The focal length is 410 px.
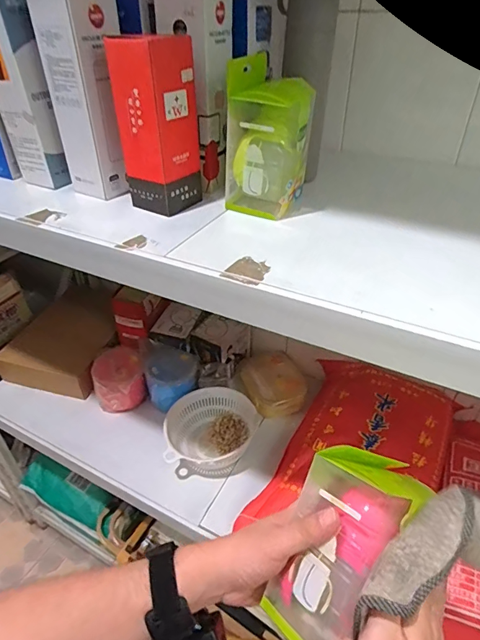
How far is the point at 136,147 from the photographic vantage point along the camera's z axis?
502 mm

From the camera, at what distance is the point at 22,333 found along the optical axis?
113.3cm

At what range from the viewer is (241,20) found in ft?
1.740

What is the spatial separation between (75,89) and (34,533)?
1376 mm

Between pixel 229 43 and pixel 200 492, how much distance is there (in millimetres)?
805

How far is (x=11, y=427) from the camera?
0.989m

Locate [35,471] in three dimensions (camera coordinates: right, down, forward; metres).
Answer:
(-0.590, 0.434, 1.184)

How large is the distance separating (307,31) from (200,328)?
0.677 meters

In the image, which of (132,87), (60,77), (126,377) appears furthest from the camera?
(126,377)

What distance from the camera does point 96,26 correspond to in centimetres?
47.2

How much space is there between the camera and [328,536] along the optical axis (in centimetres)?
31.8

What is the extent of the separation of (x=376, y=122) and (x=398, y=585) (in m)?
0.680

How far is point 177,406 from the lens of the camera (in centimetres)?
92.7

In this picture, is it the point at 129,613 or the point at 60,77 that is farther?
the point at 60,77

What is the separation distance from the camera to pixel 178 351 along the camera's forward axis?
101.9 cm

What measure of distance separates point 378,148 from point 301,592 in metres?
0.682

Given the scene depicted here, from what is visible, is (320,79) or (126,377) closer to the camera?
(320,79)

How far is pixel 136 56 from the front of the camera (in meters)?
0.435

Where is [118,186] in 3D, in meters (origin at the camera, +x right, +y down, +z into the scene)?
(-0.171, -0.188, 0.581)

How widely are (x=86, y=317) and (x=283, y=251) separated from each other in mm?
893

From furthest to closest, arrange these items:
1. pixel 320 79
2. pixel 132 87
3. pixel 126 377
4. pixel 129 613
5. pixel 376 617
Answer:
pixel 126 377
pixel 320 79
pixel 132 87
pixel 129 613
pixel 376 617

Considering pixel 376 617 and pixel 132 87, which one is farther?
pixel 132 87

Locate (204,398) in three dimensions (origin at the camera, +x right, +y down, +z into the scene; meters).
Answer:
(-0.082, 0.184, 0.964)
